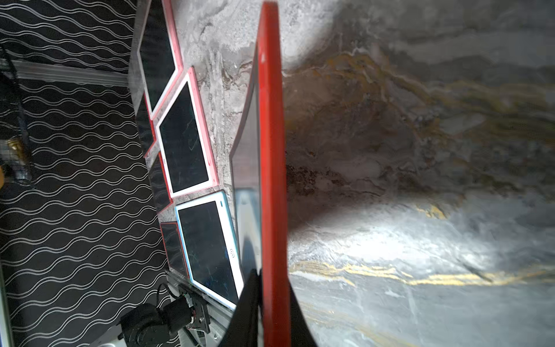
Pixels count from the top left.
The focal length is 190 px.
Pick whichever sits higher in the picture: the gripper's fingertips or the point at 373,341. the gripper's fingertips
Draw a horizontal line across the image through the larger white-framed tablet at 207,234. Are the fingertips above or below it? below
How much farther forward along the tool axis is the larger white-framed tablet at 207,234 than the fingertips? 8.5 in
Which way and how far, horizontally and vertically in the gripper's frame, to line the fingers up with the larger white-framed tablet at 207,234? 4.8 in to the left, 7.0 in down
